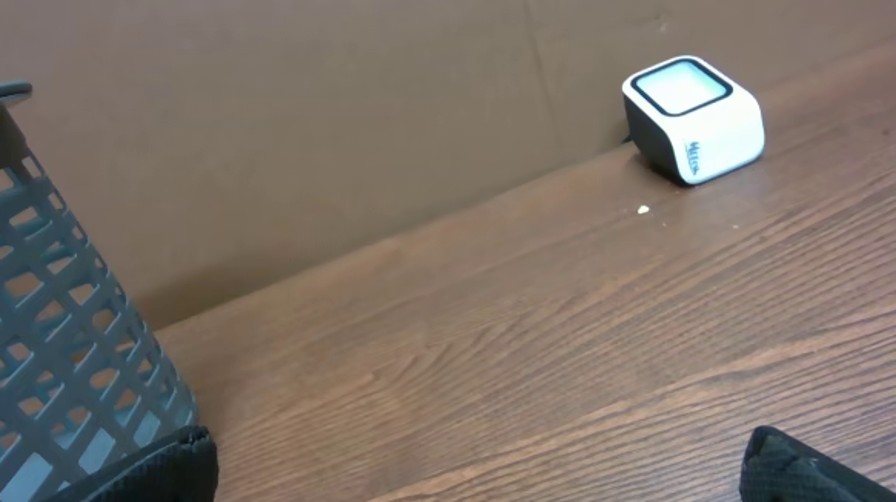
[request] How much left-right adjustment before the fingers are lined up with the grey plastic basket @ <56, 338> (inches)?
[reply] It comes to 8.5 in left.
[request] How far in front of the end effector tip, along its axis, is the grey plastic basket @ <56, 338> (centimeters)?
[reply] 14.6 cm forward.
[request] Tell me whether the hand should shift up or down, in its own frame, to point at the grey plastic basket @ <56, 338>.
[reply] You'd move down.
